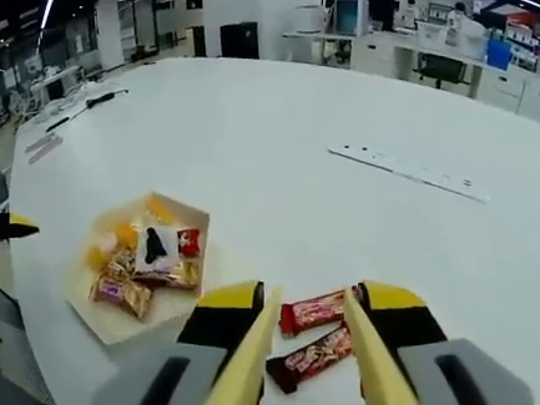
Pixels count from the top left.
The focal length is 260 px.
Operator: I want the one farther from the camera, the point at 89,137 or the point at 503,65.
Robot: The point at 503,65.
Operator: How far into the scene is the point at 511,264, counting from the camera? A rough figure will do.
Robot: 224 millimetres.
Operator: Which sits closer to the camera, the point at 242,5 or the point at 225,298, in this frame?
Robot: The point at 225,298.
Operator: The point at 97,135 and the point at 221,370: which of them is farther from the lens?
Robot: The point at 97,135.
